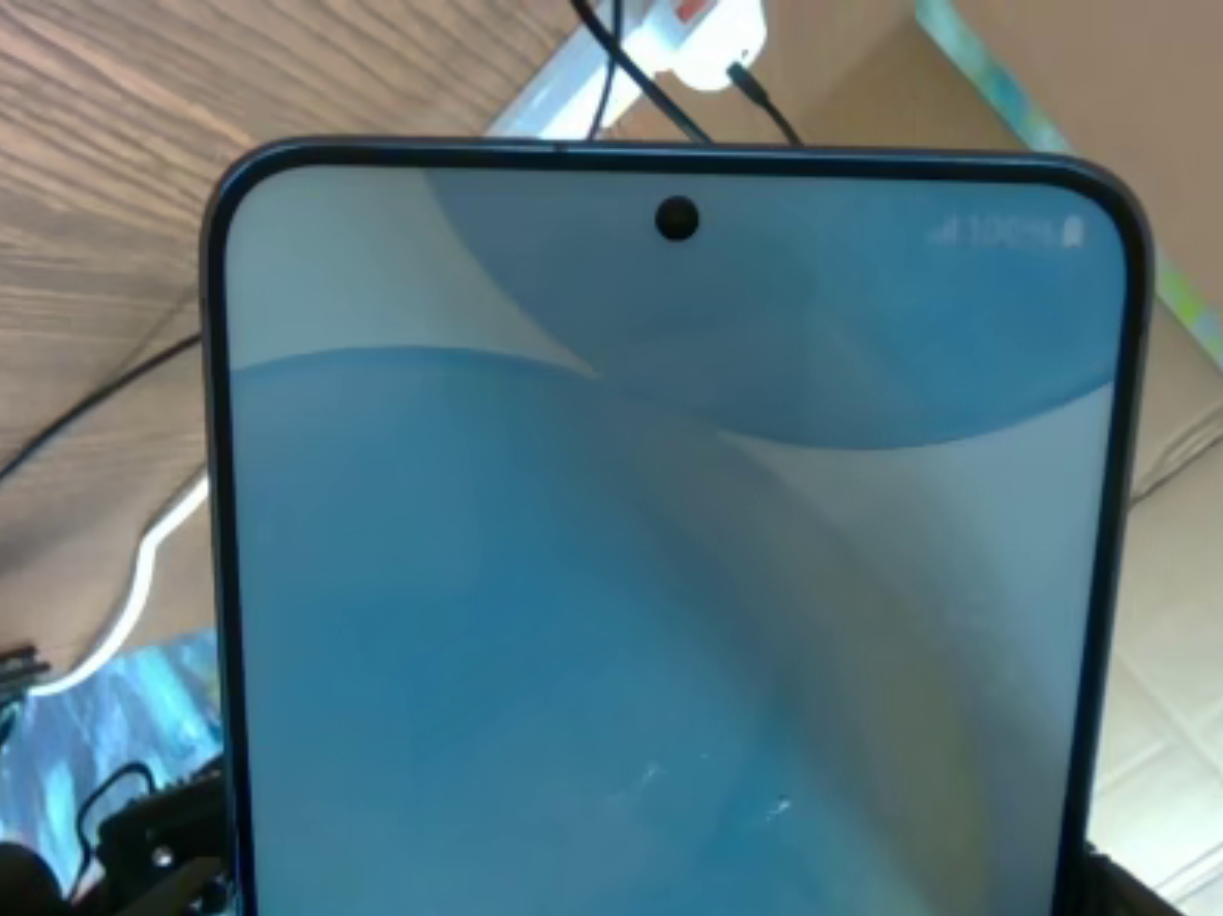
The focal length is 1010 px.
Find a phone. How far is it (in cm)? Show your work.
Position in the image: (675, 405)
Endpoints: (222, 625), (1106, 639)
Size in the image = √((1106 - 222)² + (639 - 625)²) = 884 px
Real size ≈ 7.3 cm
Distance = focal length · real size / size in the image = 1010 · 7.3 / 884 = 8.3 cm
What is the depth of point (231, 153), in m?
0.37
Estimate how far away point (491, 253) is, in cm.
7.7
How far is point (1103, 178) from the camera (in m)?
0.07
